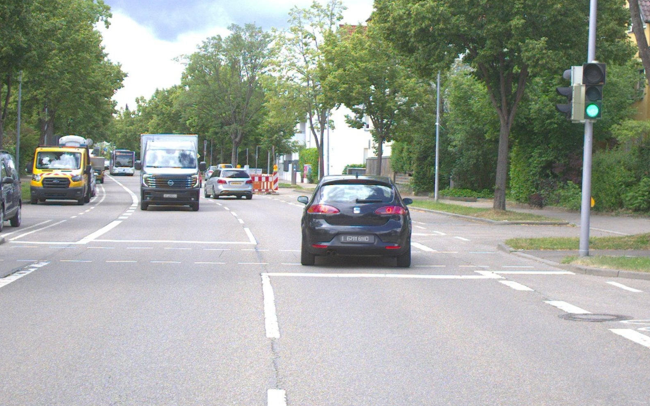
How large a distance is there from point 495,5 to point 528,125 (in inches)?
442

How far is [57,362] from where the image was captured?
1088 centimetres

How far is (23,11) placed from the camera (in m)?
36.5

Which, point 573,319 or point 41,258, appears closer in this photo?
point 573,319

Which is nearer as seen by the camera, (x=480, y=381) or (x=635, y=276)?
(x=480, y=381)

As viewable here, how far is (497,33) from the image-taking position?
42191 millimetres

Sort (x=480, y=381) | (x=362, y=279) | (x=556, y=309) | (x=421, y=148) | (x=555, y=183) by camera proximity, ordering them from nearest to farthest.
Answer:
1. (x=480, y=381)
2. (x=556, y=309)
3. (x=362, y=279)
4. (x=555, y=183)
5. (x=421, y=148)

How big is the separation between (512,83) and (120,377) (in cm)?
3537

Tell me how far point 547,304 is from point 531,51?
26454 mm

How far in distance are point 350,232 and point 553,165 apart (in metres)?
30.9

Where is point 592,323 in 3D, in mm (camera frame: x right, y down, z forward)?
(2753, 1233, 14509)

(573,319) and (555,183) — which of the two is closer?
(573,319)

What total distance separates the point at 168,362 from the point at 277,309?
4.40 meters

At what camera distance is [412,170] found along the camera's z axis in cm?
7765

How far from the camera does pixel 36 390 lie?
9569mm

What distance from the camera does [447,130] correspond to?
68552 mm

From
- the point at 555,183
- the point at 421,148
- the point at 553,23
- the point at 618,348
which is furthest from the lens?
the point at 421,148

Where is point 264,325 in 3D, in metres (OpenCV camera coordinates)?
(-0.59, 1.19, 13.75)

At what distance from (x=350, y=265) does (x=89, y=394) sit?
521 inches

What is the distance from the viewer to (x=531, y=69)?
42517mm

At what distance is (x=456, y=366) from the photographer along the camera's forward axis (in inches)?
441

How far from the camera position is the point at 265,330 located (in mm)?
13355

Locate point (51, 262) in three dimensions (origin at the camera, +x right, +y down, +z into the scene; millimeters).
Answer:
(-4281, 926, 21890)
